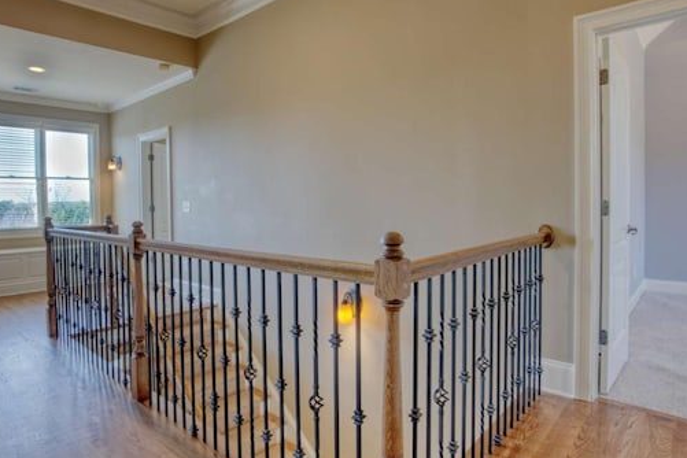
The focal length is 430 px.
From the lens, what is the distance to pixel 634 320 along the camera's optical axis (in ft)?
14.0

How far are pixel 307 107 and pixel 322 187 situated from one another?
29.0 inches

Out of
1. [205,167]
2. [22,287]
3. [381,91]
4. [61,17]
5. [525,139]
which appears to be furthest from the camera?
[22,287]

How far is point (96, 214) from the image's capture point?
6.80m

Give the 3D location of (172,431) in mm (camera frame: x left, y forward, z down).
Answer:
(956, 2354, 1120)

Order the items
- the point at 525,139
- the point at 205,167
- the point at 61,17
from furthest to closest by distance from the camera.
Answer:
the point at 205,167 > the point at 61,17 > the point at 525,139

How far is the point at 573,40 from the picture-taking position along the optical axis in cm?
239

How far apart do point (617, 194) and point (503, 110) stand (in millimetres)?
940

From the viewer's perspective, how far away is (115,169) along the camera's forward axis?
6775 mm

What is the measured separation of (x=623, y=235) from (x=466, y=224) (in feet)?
3.56

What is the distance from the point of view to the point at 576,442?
213cm

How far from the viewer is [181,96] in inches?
206

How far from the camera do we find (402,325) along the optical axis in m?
3.19

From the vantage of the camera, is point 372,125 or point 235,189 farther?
point 235,189

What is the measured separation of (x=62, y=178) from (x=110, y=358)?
4.35m

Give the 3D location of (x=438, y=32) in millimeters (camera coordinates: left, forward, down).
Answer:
(-632, 2878, -1331)

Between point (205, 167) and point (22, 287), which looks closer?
point (205, 167)

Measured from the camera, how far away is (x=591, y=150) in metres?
2.42

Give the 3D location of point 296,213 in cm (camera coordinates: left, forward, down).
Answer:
(43, 388, -15)

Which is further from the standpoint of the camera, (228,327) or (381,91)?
(228,327)

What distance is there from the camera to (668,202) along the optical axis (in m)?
5.34

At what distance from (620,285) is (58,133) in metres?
7.39

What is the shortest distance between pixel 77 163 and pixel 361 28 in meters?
5.53
